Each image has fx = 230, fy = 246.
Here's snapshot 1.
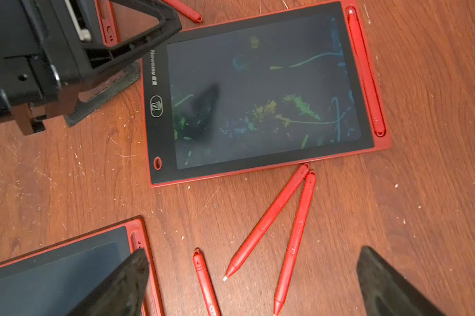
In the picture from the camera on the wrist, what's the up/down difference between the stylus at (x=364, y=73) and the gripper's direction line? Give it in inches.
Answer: up by 1.4 inches
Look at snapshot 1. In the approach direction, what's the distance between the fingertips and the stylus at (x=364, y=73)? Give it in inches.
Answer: about 6.3 inches
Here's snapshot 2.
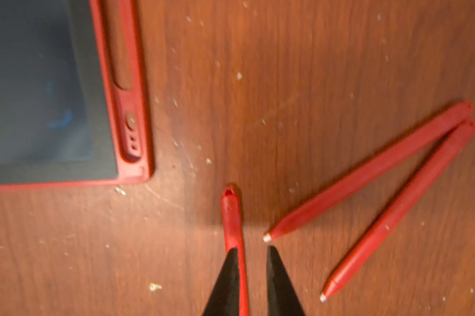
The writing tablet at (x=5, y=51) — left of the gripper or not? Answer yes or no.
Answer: yes
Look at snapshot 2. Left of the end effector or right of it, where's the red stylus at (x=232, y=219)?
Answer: left
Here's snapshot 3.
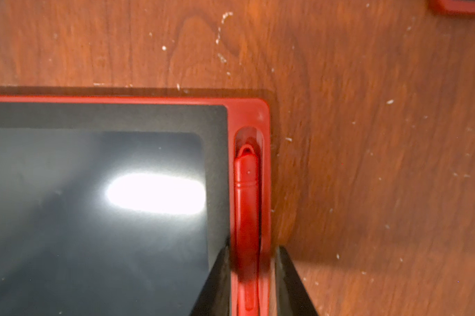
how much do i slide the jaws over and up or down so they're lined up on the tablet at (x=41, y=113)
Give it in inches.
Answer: left by 3.2 inches / up by 2.2 inches
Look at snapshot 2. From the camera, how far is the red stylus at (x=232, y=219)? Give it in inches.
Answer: about 4.6 inches
